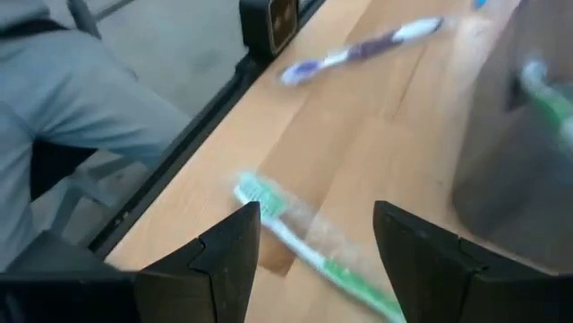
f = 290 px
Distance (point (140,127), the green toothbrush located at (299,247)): 534 millimetres
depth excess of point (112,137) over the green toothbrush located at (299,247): 413 millimetres
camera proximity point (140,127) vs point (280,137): point (280,137)
